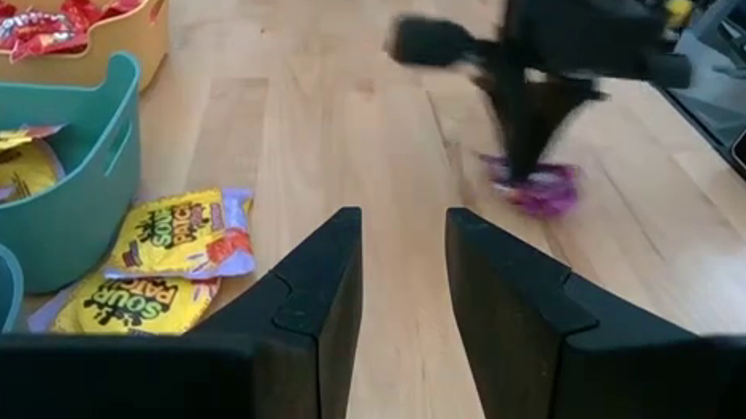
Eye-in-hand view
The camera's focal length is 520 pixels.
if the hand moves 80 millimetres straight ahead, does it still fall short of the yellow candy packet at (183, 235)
yes
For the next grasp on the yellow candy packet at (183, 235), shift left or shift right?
left
